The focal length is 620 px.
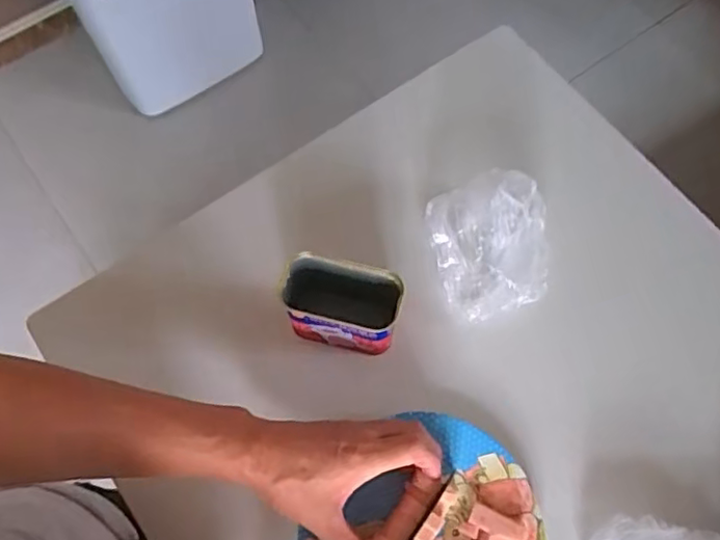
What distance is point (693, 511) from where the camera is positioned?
509 mm

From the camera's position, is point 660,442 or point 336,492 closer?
point 336,492

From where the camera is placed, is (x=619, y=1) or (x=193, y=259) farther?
(x=619, y=1)

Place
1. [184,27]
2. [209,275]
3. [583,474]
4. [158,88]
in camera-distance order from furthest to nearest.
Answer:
[158,88] → [184,27] → [209,275] → [583,474]

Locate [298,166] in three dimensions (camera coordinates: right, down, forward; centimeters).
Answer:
(-6.1, -10.3, 62.6)

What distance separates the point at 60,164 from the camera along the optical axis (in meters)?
1.57

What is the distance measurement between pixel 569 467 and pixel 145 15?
1177 millimetres

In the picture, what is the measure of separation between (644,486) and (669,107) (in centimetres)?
127.3

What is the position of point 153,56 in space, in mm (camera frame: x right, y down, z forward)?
(-457, -472, 1389)

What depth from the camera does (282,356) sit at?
1.864ft

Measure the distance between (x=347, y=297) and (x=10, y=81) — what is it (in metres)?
1.31

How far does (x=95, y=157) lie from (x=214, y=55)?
40.4 centimetres

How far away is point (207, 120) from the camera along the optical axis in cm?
157.2

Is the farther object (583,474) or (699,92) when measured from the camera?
(699,92)

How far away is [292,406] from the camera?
55.6 centimetres

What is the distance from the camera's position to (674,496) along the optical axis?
1.695 ft

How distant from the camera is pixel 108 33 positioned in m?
1.28

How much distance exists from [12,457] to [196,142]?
1.32 m

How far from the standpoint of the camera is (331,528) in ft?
1.49

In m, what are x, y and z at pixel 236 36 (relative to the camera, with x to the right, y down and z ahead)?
(-0.283, -0.535, 1.437)

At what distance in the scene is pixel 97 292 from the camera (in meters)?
0.57

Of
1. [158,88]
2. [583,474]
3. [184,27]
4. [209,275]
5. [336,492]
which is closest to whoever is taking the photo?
[336,492]

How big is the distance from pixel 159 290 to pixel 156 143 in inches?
43.38
